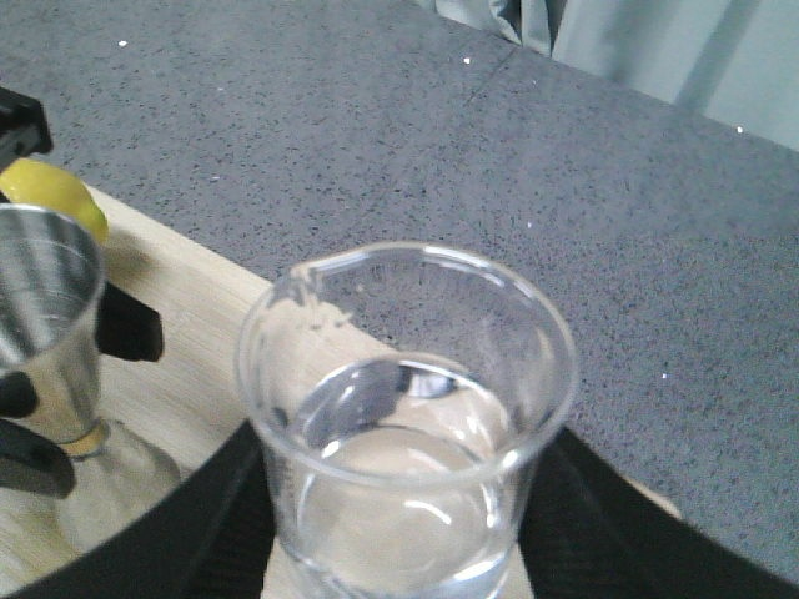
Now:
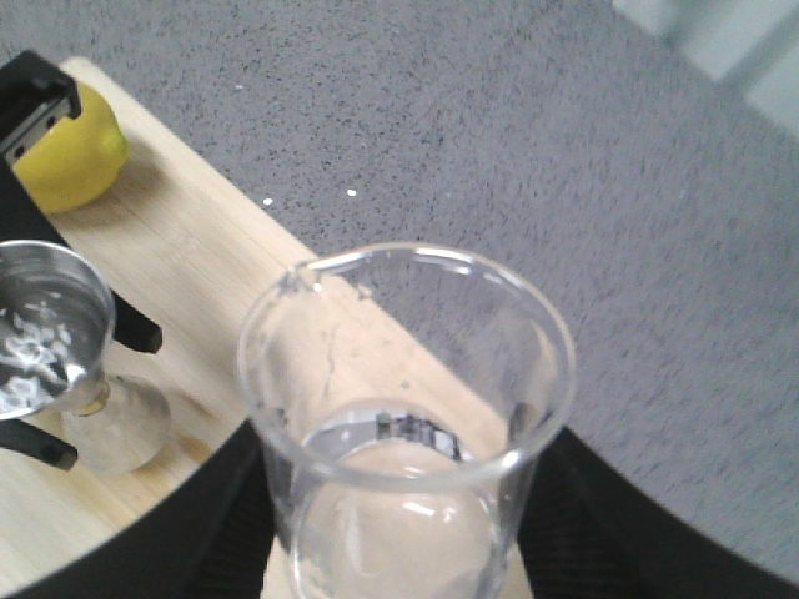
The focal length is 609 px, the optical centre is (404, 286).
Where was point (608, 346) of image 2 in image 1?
[648, 352]
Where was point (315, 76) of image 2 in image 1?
[288, 158]
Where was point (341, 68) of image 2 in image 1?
[313, 147]
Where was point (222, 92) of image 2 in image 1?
[200, 185]
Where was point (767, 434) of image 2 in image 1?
out of view
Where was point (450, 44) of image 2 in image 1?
[412, 113]
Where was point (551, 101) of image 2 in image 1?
[521, 144]
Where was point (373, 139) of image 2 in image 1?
[357, 201]
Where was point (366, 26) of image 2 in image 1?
[330, 111]
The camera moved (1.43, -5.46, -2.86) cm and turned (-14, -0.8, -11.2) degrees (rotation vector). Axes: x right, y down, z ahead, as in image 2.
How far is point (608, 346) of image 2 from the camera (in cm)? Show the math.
In image 1: (648, 352)
Lens distortion: small
Corrected for the turn = (648, 352) rotated by (14, 0.8, 11.2) degrees = (653, 251)
Parallax in y = 251 − 346 = -95 px
Pixels from centre = 251 − 286 = -35 px
Depth = (focal length × move down − pixels from centre × move ahead) / parallax = (609 × (-5.46) − (-35) × (-2.86)) / (-95) = (-3325.14 − 100.1) / (-95) = -3425.24 / (-95) = 36.1 cm
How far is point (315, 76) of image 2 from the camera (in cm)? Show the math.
In image 1: (288, 158)
Lens distortion: small
Corrected for the turn = (288, 158) rotated by (14, 0.8, 11.2) degrees = (331, -30)
Parallax in y = -30 − 76 = -106 px
Pixels from centre = -30 − 286 = -316 px
Depth = (focal length × move down − pixels from centre × move ahead) / parallax = (609 × (-5.46) − (-316) × (-2.86)) / (-106) = (-3325.14 − 903.76) / (-106) = -4228.9 / (-106) = 39.9 cm
